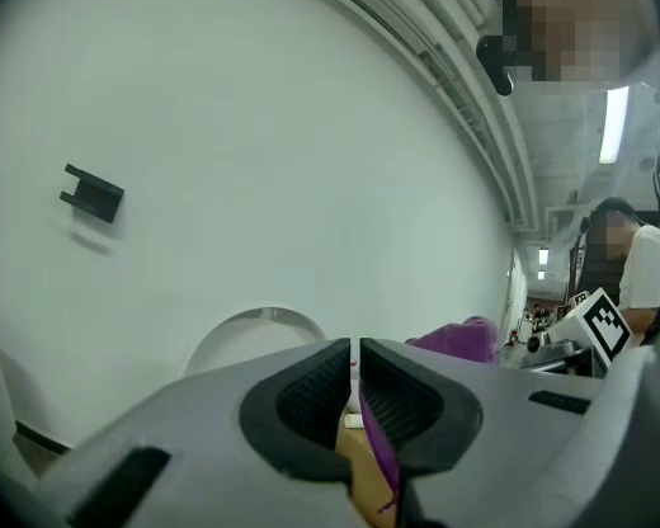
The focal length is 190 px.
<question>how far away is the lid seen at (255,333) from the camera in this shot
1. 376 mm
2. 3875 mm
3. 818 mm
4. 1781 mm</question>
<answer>1</answer>
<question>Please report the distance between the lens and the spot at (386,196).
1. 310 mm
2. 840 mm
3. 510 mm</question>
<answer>2</answer>
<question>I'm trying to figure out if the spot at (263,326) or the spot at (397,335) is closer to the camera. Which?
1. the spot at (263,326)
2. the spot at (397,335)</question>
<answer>1</answer>
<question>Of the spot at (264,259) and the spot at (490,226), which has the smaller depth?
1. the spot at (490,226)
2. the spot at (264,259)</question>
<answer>2</answer>
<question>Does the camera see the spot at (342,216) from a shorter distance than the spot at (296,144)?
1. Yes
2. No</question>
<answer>2</answer>
